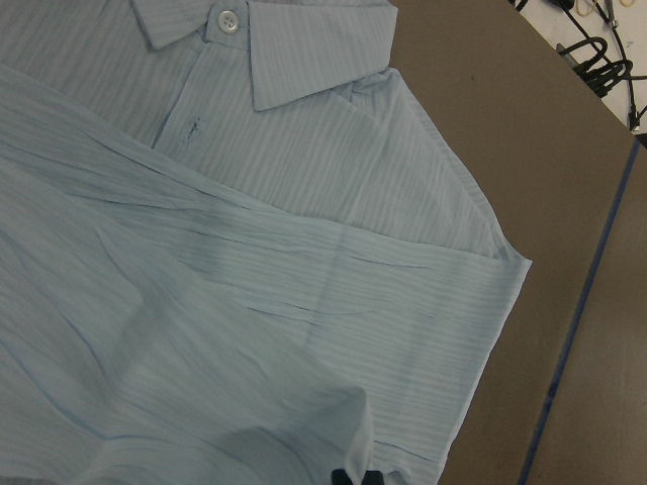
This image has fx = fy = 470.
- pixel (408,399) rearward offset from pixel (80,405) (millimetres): 104
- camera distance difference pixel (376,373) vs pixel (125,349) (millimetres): 83
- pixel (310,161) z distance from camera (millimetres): 305
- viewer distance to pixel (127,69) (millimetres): 251
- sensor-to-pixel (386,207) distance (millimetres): 332
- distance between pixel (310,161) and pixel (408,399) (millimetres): 183
